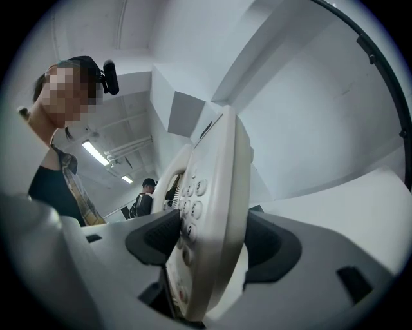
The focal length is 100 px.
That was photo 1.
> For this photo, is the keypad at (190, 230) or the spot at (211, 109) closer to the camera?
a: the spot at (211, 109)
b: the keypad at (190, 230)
b: the keypad at (190, 230)
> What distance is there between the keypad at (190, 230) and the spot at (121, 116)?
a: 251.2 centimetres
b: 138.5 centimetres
a: 251.2 centimetres
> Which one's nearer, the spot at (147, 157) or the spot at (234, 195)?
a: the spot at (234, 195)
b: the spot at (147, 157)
a: the spot at (234, 195)
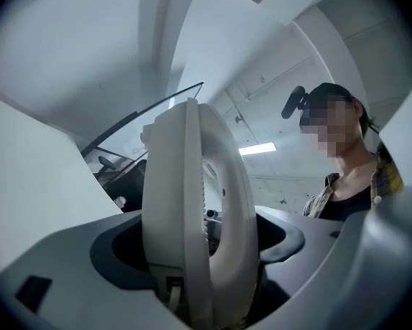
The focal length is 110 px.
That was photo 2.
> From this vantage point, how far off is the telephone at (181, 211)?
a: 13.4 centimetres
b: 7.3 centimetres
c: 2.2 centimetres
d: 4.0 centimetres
b: 7.3 centimetres
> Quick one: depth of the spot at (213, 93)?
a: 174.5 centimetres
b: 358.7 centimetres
a: 174.5 centimetres
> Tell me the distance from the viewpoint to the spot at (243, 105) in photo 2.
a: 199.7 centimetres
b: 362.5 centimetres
a: 199.7 centimetres
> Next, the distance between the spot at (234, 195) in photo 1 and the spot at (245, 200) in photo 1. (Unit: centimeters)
1.5 centimetres
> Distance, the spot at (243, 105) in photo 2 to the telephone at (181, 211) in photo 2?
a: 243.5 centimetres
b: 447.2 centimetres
a: 243.5 centimetres
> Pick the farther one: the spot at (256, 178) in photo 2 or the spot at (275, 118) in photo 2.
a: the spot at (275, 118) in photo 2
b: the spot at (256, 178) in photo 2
b: the spot at (256, 178) in photo 2
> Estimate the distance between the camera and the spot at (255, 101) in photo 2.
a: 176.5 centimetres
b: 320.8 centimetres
a: 176.5 centimetres
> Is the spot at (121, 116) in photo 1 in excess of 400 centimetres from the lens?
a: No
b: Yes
a: No
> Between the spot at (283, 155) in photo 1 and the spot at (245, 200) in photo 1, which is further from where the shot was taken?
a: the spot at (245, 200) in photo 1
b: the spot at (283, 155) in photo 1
b: the spot at (283, 155) in photo 1
